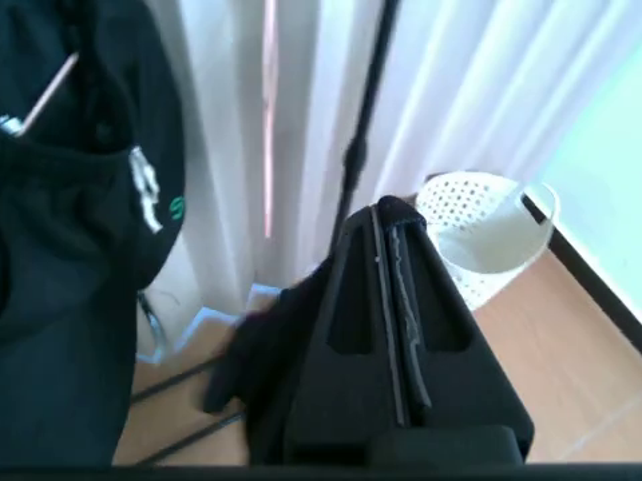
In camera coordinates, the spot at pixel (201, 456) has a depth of 113 cm.
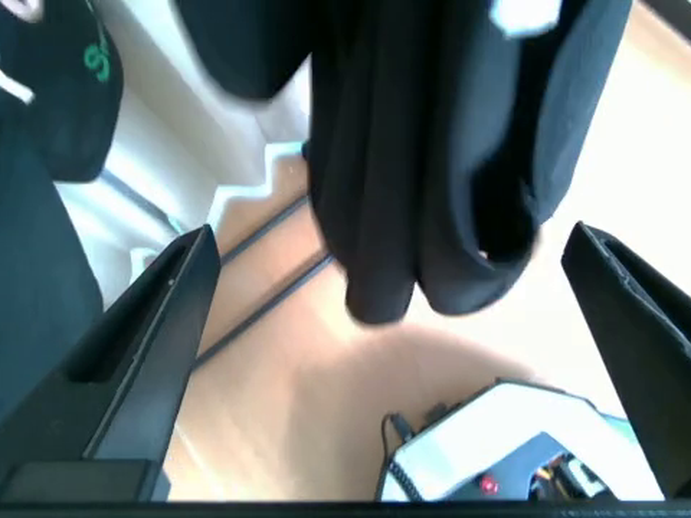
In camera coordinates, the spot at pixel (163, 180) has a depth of 100 cm.
